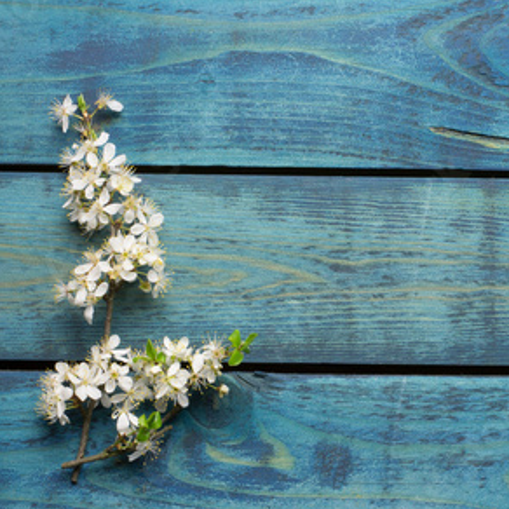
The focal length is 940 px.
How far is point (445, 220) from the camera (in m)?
0.578
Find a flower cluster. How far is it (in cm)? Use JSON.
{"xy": [107, 210], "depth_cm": 55.9}
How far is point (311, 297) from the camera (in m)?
0.574
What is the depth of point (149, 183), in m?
0.579
